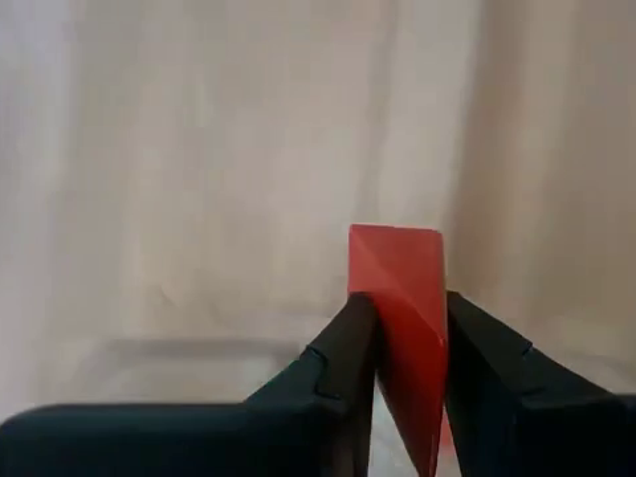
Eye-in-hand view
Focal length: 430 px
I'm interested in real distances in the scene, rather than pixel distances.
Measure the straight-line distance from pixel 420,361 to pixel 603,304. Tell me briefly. distance from pixel 420,361 to pixel 603,304 is roughly 17.7 cm
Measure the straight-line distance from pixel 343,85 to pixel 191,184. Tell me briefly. distance from pixel 343,85 to pixel 191,184 is roughly 10.6 cm
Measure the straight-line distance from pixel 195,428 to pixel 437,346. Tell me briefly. distance from pixel 195,428 to pixel 437,346 is roughly 5.5 cm
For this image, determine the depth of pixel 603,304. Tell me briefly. Looking through the camera, pixel 603,304 is about 20.7 cm away.
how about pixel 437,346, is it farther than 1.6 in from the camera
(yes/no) Yes.
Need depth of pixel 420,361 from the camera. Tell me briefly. From the lens, pixel 420,361 is about 8.4 cm away.
